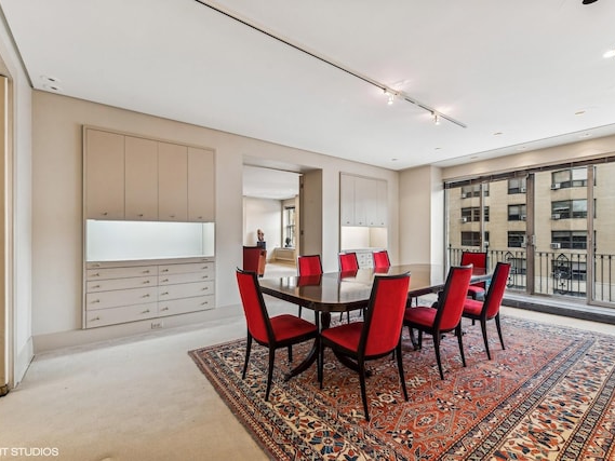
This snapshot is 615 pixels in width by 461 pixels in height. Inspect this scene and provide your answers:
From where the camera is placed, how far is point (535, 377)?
2.48 metres

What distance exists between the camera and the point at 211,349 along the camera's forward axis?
3181 mm

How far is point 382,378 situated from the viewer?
2497 millimetres

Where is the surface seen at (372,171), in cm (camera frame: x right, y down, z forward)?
(146, -133, 647)

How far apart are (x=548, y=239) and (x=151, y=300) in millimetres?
6770

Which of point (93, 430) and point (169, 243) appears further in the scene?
point (169, 243)

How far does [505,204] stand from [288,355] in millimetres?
5412

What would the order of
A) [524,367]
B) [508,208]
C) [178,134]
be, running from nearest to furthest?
1. [524,367]
2. [178,134]
3. [508,208]

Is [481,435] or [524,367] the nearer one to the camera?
[481,435]

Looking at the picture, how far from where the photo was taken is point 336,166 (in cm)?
583

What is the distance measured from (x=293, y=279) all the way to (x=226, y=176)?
83.0 inches

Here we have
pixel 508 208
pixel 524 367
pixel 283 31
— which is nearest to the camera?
pixel 283 31

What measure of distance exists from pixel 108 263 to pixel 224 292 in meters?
1.50

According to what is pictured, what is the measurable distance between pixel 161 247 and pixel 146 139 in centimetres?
142

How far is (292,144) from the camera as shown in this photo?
4950 mm

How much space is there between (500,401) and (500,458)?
66 centimetres

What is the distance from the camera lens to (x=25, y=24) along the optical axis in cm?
216

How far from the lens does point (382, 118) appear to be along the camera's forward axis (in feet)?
12.3

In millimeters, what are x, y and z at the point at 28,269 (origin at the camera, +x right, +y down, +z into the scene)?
(-2792, 389, 3011)

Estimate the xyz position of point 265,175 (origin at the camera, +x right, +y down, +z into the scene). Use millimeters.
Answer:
(-1050, -1391, 7377)

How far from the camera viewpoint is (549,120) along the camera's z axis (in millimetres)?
3749

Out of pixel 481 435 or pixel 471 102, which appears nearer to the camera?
pixel 481 435

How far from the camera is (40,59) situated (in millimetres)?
2603
